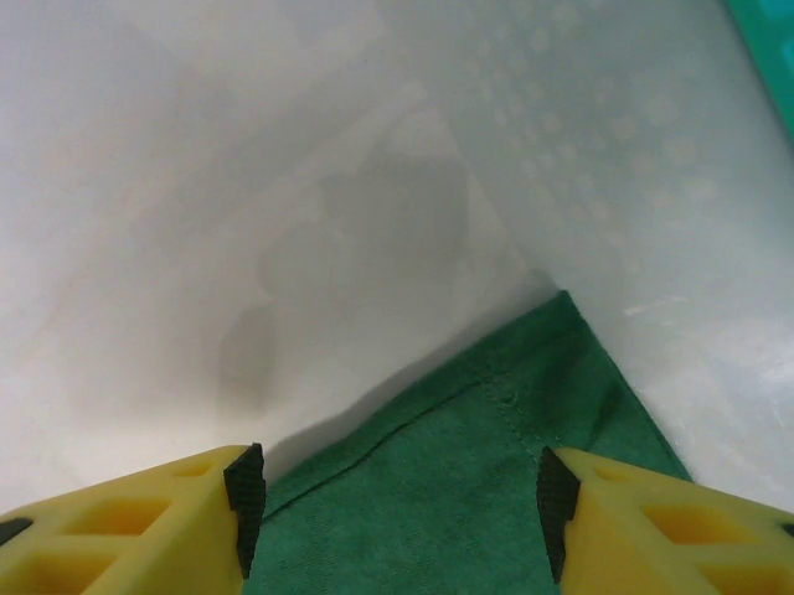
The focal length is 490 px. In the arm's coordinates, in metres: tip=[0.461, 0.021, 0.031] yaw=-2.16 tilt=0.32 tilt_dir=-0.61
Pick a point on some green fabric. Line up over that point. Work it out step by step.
Green fabric: pixel (417, 505)
Where the gripper would land: (401, 445)
Gap right in the picture ≈ 0.004 m
Gap up in the picture ≈ -0.014 m
Picture right, in the arm's axes = (cos(yaw), sin(yaw)) = (cos(-2.16), sin(-2.16)) = (-0.556, -0.831)
Picture up, in the arm's axes = (-sin(yaw), cos(yaw)) = (0.831, -0.556)
Move = gap right * picture right + gap up * picture up = 0.004 * (-0.556, -0.831) + (-0.014) * (0.831, -0.556) = (-0.014, 0.004) m
New position = tip + move = (0.461, 0.021) + (-0.014, 0.004) = (0.447, 0.025) m
Length of the move = sqrt((-0.014)^2 + 0.004^2) = 0.015 m
Lined up before the move (within 0.02 m)? 0.015 < 0.02, so yes
